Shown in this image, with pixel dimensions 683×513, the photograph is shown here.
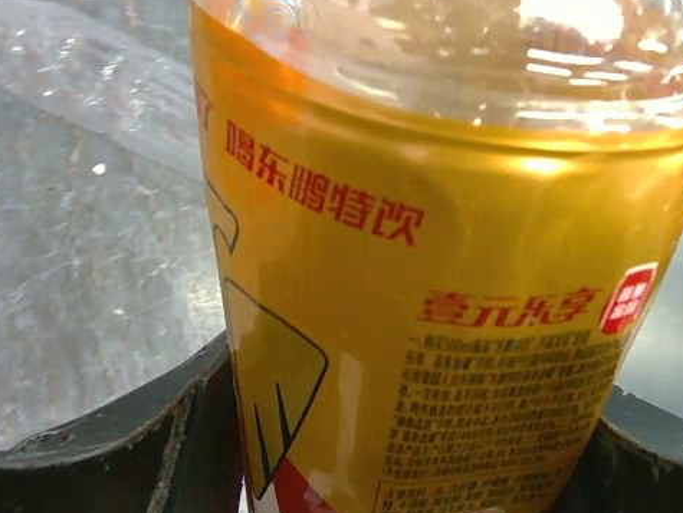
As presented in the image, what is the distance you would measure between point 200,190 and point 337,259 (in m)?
0.36

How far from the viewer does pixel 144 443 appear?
0.08 metres

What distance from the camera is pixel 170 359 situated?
1.221ft

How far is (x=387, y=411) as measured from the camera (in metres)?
0.07

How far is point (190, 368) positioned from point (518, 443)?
64 mm

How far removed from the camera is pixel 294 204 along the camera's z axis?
0.202ft

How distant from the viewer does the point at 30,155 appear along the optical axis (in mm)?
381

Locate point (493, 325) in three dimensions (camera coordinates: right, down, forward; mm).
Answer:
(17, 8, 61)

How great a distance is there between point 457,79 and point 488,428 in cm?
4.4

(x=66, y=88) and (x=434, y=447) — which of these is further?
(x=66, y=88)

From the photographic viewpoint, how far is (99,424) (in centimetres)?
8.5

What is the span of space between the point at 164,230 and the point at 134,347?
0.08m

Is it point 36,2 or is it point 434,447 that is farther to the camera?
point 36,2

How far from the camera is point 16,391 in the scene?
1.124 ft

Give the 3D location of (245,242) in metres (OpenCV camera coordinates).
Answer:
(-0.012, -0.002, 0.070)

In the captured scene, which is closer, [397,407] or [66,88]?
[397,407]

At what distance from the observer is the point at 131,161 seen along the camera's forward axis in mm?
400

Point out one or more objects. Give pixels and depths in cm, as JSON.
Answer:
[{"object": "orange drink bottle", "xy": [455, 200], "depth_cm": 5.4}]
